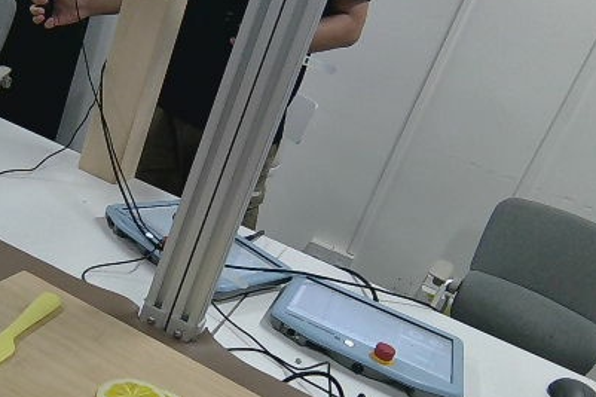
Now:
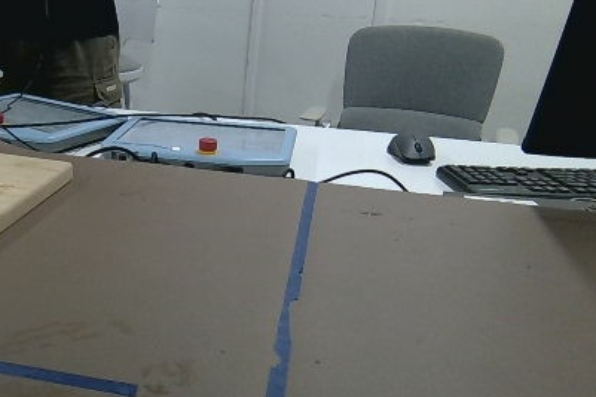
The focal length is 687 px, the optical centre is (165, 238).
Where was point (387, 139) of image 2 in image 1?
[548, 374]
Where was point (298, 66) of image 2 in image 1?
[428, 201]
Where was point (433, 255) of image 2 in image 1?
out of view
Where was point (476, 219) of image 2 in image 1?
out of view
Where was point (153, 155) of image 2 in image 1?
[326, 344]
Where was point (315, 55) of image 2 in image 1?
[449, 197]
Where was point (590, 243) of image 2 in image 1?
out of view
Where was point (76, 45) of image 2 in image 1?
hidden
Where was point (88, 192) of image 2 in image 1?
out of view
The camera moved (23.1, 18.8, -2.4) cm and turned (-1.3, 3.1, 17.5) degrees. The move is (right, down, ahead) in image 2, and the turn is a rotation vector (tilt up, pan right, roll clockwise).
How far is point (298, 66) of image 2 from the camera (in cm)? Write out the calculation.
In image 1: (428, 201)
Lens distortion: small
Without the rotation = (428, 201) rotated by (1.3, -3.1, -17.5) degrees = (362, 116)
Disparity in x = 362 − 298 = 64 px
Pixels from centre = 362 − 165 = 197 px
Depth = (focal length × move right − pixels from centre × move ahead) ÷ disparity = (687 × 23.1 − 197 × (-2.4)) ÷ 64 = (15869.7 − (-472.8)) ÷ 64 = 16342.5 ÷ 64 = 255.4 cm
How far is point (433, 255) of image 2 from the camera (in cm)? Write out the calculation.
In image 1: out of view, so can't triangulate
Estimated depth ≈ 54.8 cm
